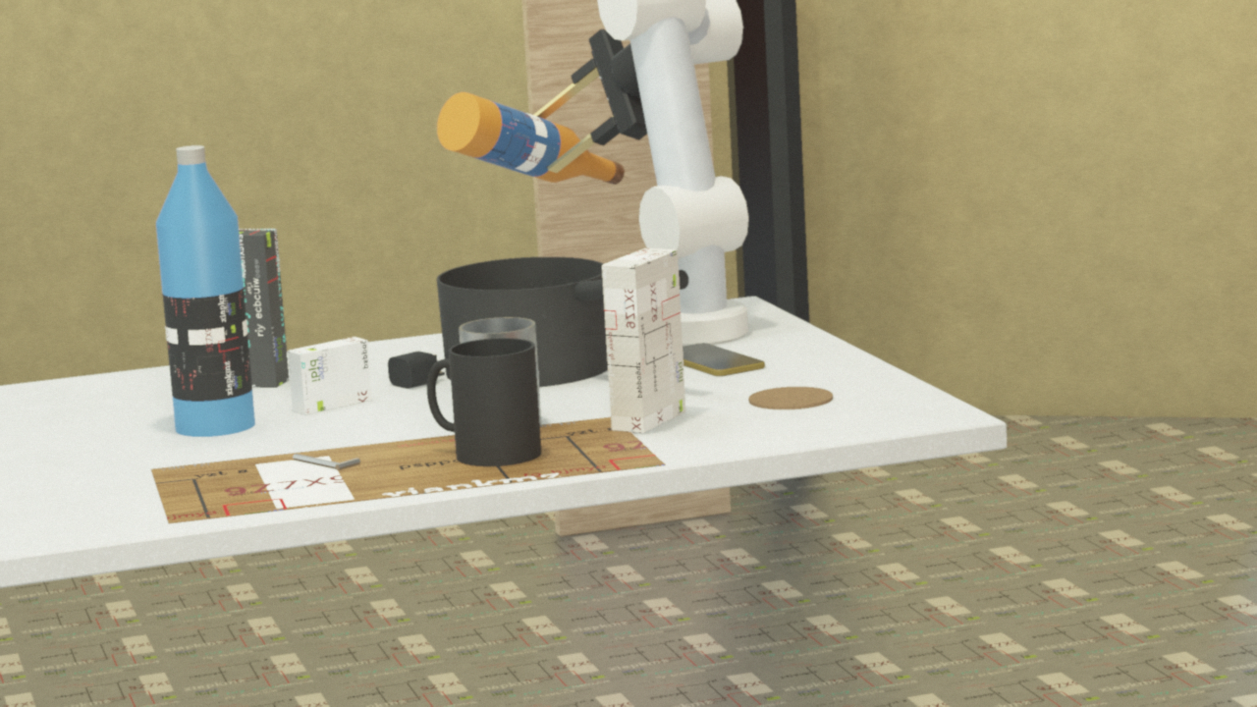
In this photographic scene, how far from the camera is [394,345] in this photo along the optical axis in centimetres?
347.9

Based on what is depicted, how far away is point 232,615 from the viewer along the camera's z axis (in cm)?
521.8

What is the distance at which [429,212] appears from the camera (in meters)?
6.608

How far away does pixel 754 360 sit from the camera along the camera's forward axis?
3247 millimetres

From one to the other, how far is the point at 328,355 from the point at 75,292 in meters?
3.887

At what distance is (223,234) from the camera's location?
3.035 meters

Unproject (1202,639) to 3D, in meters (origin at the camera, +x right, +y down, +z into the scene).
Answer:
(0.973, 0.485, 4.780)

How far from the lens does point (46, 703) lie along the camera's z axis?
479.0cm

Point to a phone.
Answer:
(718, 360)

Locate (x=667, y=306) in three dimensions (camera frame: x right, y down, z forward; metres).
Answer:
(0.041, -0.050, 3.002)

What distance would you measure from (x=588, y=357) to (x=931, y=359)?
126.67 inches

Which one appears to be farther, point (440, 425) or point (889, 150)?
point (889, 150)

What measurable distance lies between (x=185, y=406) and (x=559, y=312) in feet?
1.433

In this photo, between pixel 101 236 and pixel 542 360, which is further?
pixel 101 236

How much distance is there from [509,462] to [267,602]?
2497mm

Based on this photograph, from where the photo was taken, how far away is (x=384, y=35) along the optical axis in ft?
21.452

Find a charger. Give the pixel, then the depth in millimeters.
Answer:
[410, 369], 3229 millimeters

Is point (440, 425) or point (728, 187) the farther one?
point (728, 187)

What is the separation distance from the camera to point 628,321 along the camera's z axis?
116.26 inches
